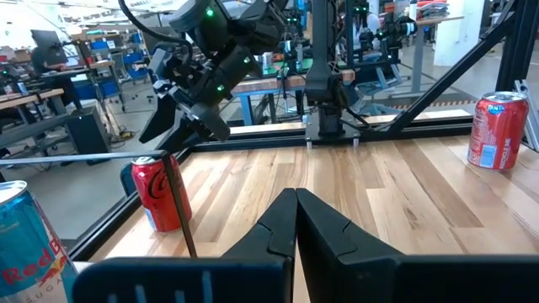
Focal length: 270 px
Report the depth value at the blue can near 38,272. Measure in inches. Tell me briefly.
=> The camera is separated from the blue can near 38,272 by 8.2in.
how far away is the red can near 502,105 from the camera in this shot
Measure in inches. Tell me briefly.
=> From the lens, the red can near 502,105 is about 16.4in away.
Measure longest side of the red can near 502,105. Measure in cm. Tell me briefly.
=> The span of the red can near 502,105 along its longest direction is 12.5cm.
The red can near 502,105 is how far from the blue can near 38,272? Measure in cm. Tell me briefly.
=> The distance of the blue can near 38,272 from the red can near 502,105 is about 59.9cm.
